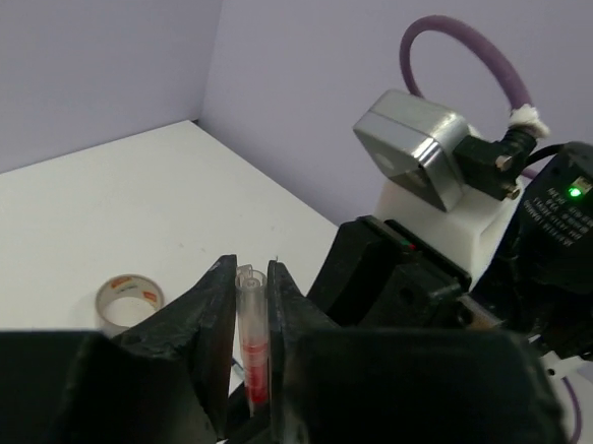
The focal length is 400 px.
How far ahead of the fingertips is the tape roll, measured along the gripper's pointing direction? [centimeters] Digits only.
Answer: 19.4
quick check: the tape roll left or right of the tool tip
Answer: left
